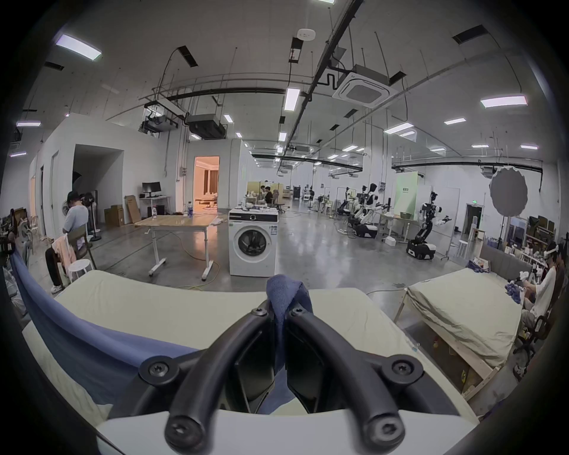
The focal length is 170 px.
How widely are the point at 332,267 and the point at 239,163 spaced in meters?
5.498

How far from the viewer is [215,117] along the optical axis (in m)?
4.518

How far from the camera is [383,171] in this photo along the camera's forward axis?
587.1 cm

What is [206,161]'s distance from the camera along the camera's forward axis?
6.253 meters

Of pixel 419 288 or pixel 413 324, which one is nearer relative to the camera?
pixel 419 288

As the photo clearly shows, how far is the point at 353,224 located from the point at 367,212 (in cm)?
57.1

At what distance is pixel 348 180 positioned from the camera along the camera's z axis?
25.364ft

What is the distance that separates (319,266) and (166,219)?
2303 mm

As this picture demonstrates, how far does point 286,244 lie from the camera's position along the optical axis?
3.479m

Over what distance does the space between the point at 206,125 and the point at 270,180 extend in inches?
158.88

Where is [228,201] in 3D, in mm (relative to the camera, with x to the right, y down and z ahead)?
(-2273, -1067, 6505)

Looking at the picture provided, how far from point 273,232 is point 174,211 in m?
5.546

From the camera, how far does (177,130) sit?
4909 millimetres

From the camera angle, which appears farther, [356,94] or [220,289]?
[356,94]

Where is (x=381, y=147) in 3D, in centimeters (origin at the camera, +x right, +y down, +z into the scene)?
(396.2, -329.7, 567.5)

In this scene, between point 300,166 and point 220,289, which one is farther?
point 300,166

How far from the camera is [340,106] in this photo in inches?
233.95

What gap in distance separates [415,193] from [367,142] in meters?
3.432

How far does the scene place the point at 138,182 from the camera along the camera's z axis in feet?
13.537

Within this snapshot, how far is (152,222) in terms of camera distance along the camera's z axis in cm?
160.3

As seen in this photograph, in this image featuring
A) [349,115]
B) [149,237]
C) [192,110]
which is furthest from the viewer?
[349,115]

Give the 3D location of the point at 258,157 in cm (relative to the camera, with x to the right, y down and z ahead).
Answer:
(-122.1, -334.1, 747.2)

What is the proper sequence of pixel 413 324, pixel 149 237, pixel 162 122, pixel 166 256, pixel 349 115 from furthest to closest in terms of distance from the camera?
pixel 349 115
pixel 162 122
pixel 149 237
pixel 166 256
pixel 413 324
